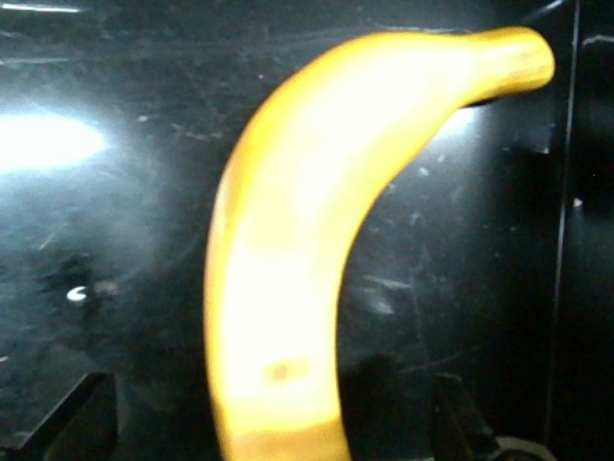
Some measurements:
Query: So which is further, the glossy box floor at pixel [25, 252] or the banana at pixel [289, 281]?
Result: Comparing the banana at pixel [289, 281] and the glossy box floor at pixel [25, 252], the more distant object is the glossy box floor.
Query: For this image, determine the depth of the surface at [458, 287].
Result: The camera depth at the surface at [458, 287] is 171 millimetres.
Query: What's the z-distance of the surface at [98, 31] from the camera?
Result: The depth of the surface at [98, 31] is 155 millimetres.
Query: Between the surface at [573, 240] and the surface at [501, 38], which is nearer the lens?
Result: Looking at the surface at [501, 38] and the surface at [573, 240], what sits nearer the lens is the surface at [501, 38].
Query: What's the range from the camera to the surface at [338, 186]?
Result: Judging by eye, the surface at [338, 186] is 129 millimetres from the camera.
Query: What's the depth of the surface at [372, 312] in this frame?
Result: Judging by eye, the surface at [372, 312] is 170 millimetres from the camera.
Query: What is the distance between the camera and the surface at [454, 50]?
Result: The z-distance from the camera to the surface at [454, 50] is 136 millimetres.
